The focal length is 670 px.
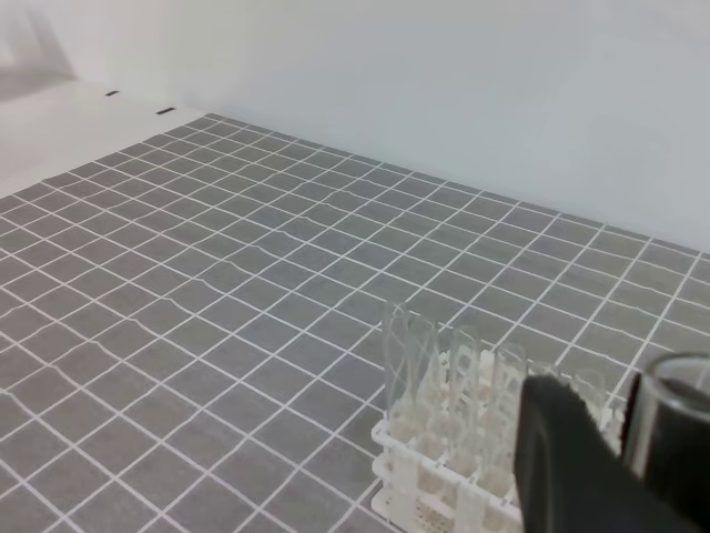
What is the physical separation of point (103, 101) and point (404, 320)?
724 mm

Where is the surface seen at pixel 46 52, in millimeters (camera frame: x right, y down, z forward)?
(-519, -407, 1189)

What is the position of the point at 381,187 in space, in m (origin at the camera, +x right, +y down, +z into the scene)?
(0.045, -0.115, 0.788)

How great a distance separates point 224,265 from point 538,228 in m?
0.324

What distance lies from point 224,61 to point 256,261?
0.404 m

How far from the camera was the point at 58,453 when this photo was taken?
18.05 inches

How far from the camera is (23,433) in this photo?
474 millimetres

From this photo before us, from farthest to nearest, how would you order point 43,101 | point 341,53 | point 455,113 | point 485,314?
point 43,101, point 341,53, point 455,113, point 485,314

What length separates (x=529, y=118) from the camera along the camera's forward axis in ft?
2.310

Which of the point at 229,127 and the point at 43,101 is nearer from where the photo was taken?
the point at 229,127

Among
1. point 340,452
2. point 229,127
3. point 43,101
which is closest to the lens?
point 340,452

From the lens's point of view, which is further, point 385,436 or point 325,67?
point 325,67

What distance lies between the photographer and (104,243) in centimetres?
69.1

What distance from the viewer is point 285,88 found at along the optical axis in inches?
35.07

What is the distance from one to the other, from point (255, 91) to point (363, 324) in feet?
1.592

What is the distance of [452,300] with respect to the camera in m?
0.598

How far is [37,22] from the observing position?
1.162 metres

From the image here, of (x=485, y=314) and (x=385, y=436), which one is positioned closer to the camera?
(x=385, y=436)

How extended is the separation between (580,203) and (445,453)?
43.7 cm

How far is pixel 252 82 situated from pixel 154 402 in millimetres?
558

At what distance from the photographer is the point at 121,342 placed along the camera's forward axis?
557mm

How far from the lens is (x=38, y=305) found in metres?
0.602

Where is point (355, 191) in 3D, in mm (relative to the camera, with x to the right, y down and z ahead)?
(15, -109, 781)
